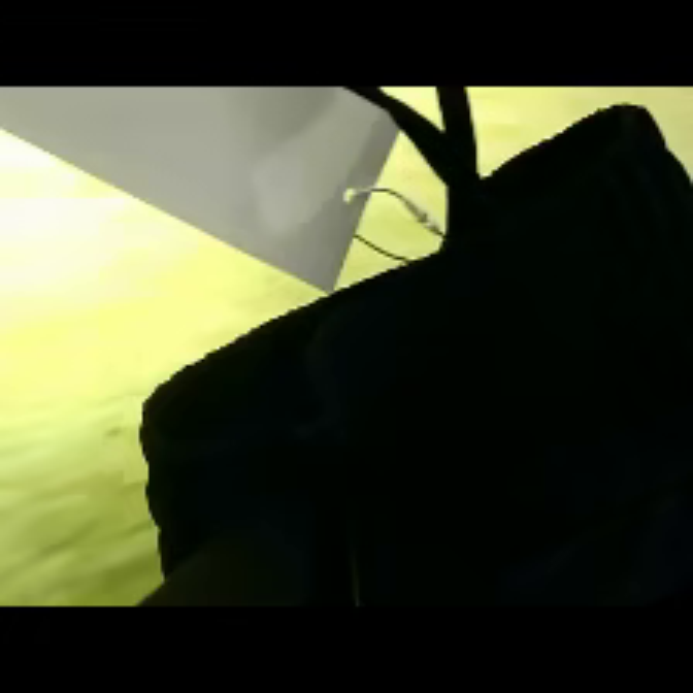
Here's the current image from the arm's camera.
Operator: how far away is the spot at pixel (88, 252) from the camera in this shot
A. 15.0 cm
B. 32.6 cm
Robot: A
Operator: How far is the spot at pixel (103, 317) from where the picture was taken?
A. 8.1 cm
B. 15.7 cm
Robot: B
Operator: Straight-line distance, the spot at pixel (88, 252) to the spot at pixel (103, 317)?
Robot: 1.4 cm
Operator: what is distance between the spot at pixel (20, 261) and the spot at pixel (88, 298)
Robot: 1.6 cm
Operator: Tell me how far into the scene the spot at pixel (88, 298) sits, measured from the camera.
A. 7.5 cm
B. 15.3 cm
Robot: B
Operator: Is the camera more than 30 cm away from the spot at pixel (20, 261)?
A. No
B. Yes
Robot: A
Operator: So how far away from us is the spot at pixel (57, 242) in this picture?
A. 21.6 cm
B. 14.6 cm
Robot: B
